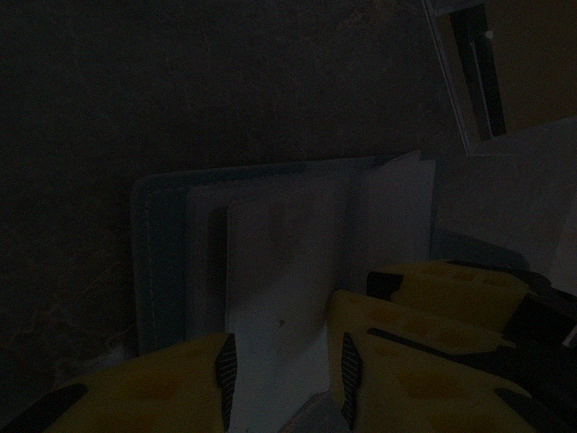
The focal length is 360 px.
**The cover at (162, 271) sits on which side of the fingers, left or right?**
left

